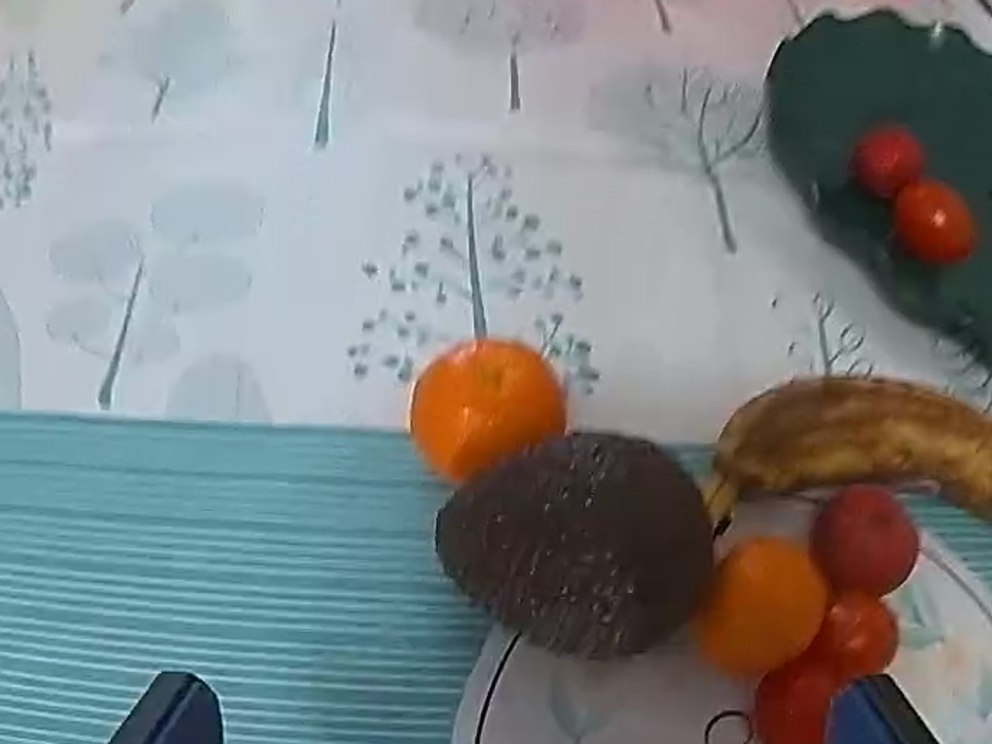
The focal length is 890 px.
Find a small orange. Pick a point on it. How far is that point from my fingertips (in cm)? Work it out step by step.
Where the fingertips would meet: pixel (511, 681), depth ~ 13.1 cm
Small orange: pixel (483, 402), depth ~ 25.2 cm
Forward = object depth - fingertip depth = 25.2 - 13.1 = 12.1 cm
Right of the fingertips ~ -0.8 cm
Down from the fingertips ~ -4.9 cm
Distance = sqrt(forward**2 + right**2 + down**2) = sqrt(12.1**2 + (-0.8)**2 + (-4.9)**2) = 13.1 cm
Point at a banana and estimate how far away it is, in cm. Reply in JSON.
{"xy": [809, 433], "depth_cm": 26.6}
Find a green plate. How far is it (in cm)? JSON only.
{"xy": [986, 115], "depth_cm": 40.6}
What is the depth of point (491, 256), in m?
0.324
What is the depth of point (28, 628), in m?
0.235
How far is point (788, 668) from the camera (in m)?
0.239
